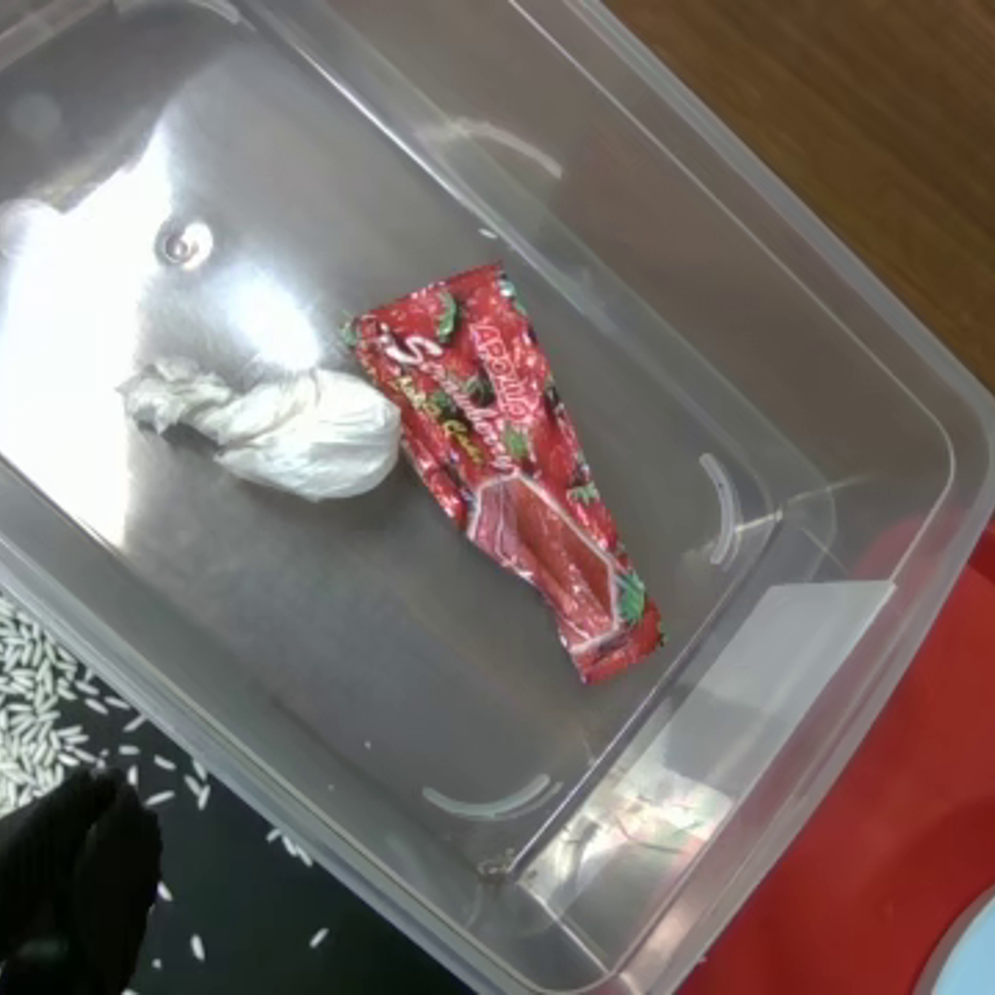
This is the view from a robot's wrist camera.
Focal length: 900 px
hand lined up w/ the white tissue seen at column 302, row 432 to within 2 inches? Return a boolean.
Answer: False
find the forward offset of the white tissue seen at column 302, row 432 from the fingertips along the gripper's pointing direction
Answer: The white tissue seen at column 302, row 432: 6.2 inches.
